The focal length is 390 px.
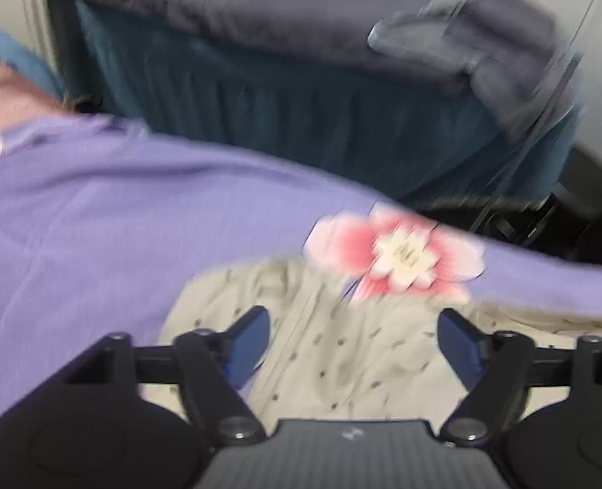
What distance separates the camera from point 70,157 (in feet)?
1.191

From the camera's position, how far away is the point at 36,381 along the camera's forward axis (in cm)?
24.9

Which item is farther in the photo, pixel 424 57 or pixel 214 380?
pixel 424 57

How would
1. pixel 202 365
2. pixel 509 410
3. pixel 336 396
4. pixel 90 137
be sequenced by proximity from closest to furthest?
pixel 509 410 < pixel 202 365 < pixel 336 396 < pixel 90 137

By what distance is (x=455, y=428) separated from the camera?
0.059 meters

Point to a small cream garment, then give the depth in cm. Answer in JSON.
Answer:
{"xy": [363, 345], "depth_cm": 29.3}

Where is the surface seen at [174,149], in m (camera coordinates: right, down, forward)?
(-0.137, -0.099, 0.396)

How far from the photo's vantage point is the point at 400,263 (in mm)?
354

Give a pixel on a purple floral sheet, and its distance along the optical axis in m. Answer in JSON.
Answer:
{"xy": [111, 208], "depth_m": 0.350}

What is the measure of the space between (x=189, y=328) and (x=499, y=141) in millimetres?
633

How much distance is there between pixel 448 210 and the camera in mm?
870

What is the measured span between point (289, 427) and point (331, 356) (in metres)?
0.222

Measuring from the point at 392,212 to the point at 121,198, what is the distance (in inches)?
10.84

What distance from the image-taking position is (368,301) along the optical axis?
1.075ft

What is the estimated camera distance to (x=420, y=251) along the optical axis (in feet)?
1.195

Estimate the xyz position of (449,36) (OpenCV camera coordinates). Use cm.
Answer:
(25.1, -36.2, 57.4)

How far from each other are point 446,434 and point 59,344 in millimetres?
314

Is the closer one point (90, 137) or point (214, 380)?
point (214, 380)

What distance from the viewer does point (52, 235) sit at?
0.322m
